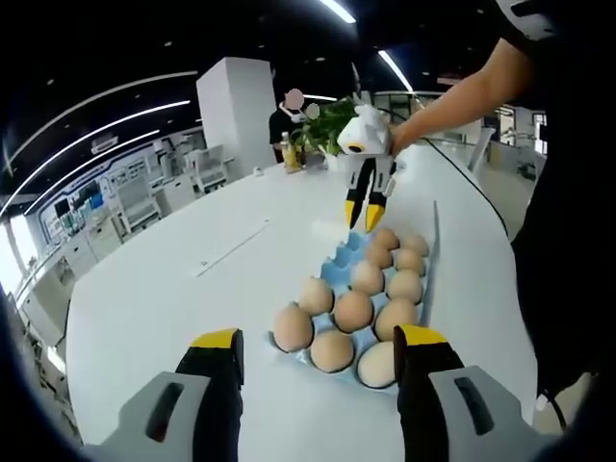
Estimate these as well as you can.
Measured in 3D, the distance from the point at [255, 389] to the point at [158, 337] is 18.9 cm.
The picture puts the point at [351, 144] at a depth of 28.7 cm.
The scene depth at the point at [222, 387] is 5.7 cm.
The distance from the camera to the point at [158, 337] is 21.6 cm.
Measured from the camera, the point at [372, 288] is 22.1 cm away.
